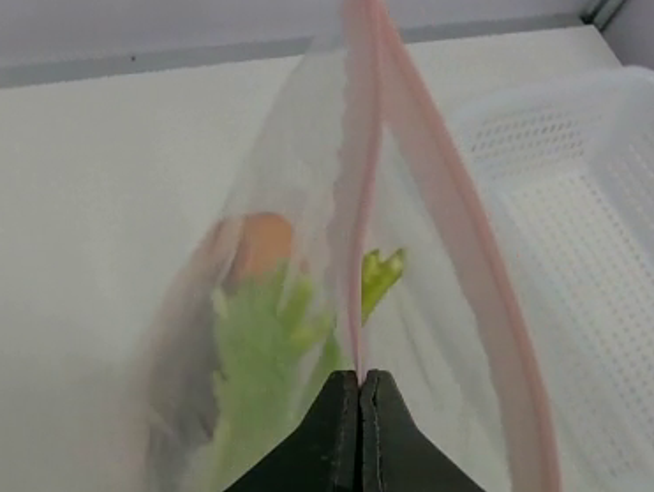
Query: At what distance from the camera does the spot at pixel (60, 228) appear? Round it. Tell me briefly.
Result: 51cm.
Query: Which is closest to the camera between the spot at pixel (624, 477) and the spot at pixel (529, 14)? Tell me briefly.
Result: The spot at pixel (624, 477) is nearer.
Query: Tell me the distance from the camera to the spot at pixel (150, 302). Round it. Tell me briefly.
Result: About 50cm.
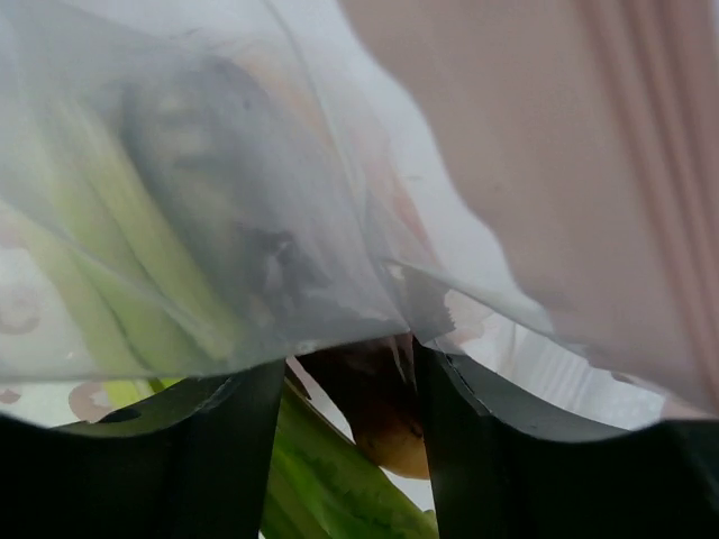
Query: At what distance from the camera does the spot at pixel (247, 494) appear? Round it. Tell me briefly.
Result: 10cm.
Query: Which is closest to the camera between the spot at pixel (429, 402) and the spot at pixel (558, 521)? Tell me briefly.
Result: The spot at pixel (558, 521) is nearer.
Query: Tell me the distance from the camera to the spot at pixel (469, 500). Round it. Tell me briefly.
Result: About 8cm.
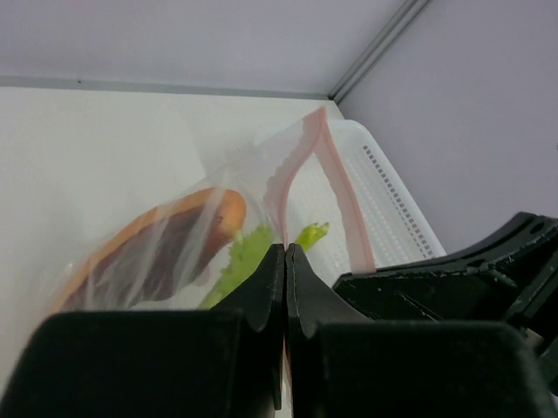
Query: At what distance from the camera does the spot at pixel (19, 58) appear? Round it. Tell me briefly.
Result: 45cm.
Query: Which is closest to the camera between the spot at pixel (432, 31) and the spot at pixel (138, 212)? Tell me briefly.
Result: The spot at pixel (138, 212) is nearer.
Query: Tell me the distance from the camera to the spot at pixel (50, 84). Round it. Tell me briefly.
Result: About 48cm.
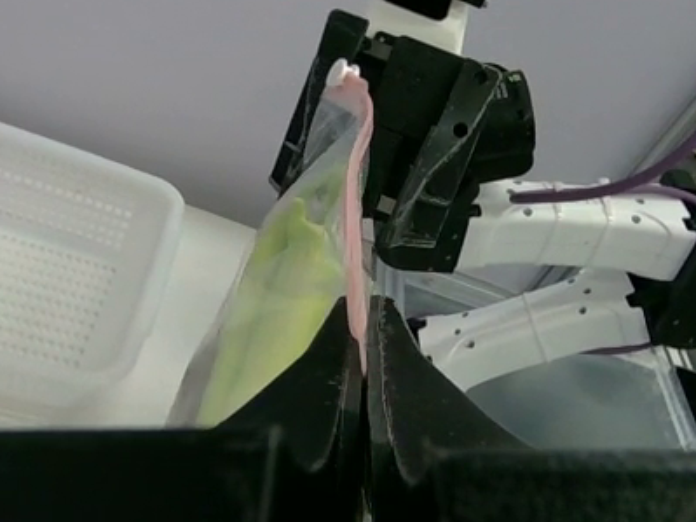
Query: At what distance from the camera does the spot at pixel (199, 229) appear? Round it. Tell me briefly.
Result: 85cm.
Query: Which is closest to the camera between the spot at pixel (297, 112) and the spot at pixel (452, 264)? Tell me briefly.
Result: The spot at pixel (297, 112) is nearer.
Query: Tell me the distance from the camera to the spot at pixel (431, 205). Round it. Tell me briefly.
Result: About 36cm.
